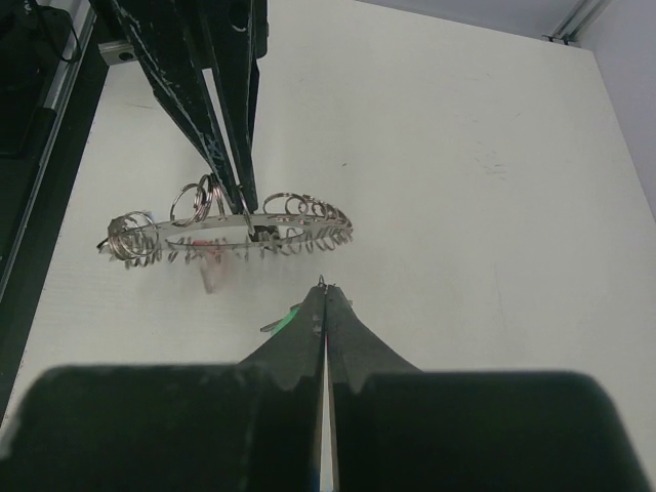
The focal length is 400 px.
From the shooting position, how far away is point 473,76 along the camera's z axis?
1.859 feet

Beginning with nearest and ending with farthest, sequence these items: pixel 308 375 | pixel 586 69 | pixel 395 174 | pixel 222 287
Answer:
pixel 308 375 < pixel 222 287 < pixel 395 174 < pixel 586 69

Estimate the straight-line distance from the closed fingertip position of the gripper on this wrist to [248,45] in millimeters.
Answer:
100

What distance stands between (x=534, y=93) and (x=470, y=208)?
24.8cm

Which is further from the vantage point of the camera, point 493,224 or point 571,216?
point 571,216

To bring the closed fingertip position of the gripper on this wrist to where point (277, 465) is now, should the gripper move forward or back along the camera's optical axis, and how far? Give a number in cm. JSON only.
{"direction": "back", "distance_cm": 10.5}

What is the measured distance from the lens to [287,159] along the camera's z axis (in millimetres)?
445

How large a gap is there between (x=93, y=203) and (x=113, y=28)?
0.814 feet

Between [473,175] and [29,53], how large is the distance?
497mm

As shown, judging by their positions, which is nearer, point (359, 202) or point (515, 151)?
point (359, 202)

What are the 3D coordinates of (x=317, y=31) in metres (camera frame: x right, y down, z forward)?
(-0.016, -0.297, 0.536)

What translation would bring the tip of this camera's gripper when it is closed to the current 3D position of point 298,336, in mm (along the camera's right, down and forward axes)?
(-6, 3, -52)

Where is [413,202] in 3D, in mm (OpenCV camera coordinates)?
(97, -56, 459)

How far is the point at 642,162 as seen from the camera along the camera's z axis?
1.812 ft

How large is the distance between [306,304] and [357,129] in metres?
0.397

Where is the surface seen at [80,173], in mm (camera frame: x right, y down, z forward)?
(-245, -76, 389)

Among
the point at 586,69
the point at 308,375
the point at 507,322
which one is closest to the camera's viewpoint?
the point at 308,375

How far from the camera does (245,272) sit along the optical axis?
0.385m

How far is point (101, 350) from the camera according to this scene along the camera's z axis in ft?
1.095

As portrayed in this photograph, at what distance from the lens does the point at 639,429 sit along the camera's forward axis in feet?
1.342

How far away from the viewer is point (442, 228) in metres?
0.453

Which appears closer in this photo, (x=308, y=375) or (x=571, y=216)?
(x=308, y=375)

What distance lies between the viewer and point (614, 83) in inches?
23.97

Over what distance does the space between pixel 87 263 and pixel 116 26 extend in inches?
9.73

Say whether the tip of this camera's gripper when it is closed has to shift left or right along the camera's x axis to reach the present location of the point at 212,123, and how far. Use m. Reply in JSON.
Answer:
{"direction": "left", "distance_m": 0.046}

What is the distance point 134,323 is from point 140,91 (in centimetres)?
25.9

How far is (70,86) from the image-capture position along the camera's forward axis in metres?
0.429
